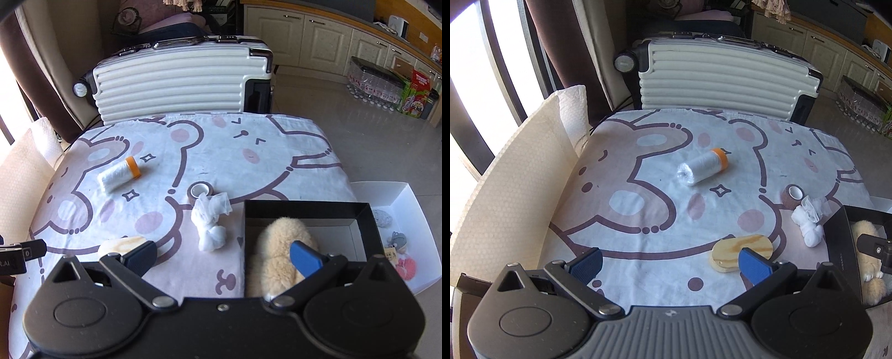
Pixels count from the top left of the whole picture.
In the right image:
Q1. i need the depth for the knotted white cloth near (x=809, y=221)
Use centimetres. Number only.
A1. 28.0

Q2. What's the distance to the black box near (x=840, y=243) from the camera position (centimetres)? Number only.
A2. 24.7

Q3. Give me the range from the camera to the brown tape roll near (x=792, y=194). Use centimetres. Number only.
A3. 32.8

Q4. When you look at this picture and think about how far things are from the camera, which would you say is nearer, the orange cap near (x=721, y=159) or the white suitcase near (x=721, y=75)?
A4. orange cap

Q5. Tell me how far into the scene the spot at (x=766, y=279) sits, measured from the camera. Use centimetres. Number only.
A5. 7.8

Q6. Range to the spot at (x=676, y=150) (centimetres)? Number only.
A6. 41.6

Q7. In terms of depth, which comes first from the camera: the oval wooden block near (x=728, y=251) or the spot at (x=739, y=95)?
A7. oval wooden block near (x=728, y=251)

